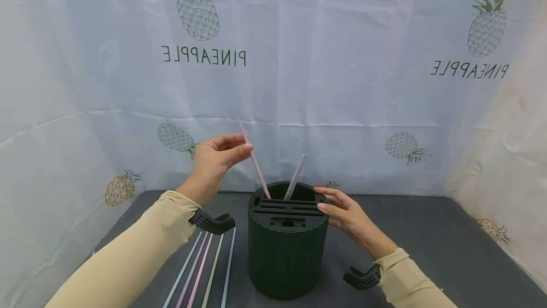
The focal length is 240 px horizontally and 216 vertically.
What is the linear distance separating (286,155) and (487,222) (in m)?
0.597

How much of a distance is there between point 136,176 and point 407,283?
757 millimetres

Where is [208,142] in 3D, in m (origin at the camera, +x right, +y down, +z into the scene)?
(-0.108, -0.022, 0.418)

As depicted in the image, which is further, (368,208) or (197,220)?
(368,208)

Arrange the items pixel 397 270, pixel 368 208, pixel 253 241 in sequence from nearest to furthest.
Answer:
pixel 397 270 < pixel 253 241 < pixel 368 208

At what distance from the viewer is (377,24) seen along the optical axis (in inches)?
20.00

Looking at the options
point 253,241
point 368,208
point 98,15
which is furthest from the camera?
point 368,208

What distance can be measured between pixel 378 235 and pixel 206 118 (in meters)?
0.489

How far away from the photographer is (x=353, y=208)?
1.408 ft

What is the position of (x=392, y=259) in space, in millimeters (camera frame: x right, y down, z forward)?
(183, 180, 362)

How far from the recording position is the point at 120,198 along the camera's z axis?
799 mm

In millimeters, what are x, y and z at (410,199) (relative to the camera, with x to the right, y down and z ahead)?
(450, 167, 775)

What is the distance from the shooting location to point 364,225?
39.5cm

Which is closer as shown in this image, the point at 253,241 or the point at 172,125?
the point at 253,241

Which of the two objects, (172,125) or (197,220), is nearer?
(197,220)

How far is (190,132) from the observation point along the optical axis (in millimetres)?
652

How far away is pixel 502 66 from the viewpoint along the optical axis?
0.540 m

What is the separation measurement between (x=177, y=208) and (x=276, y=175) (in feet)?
1.265

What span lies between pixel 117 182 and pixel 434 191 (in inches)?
39.27

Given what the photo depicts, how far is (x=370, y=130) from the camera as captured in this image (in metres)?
0.637

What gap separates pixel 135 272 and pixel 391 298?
0.354m

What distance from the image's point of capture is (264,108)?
2.022 feet

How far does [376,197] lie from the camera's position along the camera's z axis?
0.782 m
